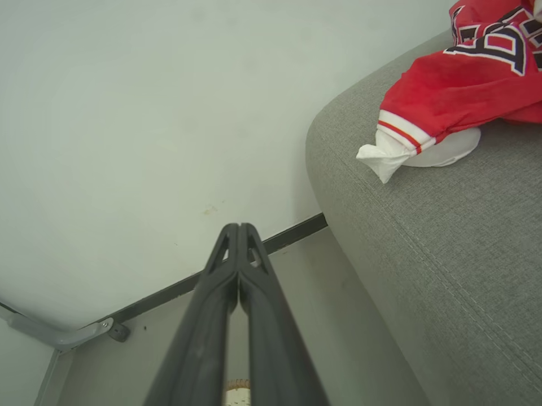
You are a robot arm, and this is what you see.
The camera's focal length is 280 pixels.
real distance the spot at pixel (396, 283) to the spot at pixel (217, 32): 42.3cm
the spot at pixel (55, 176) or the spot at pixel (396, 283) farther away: The spot at pixel (55, 176)
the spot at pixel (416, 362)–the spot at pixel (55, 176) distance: 64.5cm
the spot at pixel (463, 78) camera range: 20.8cm
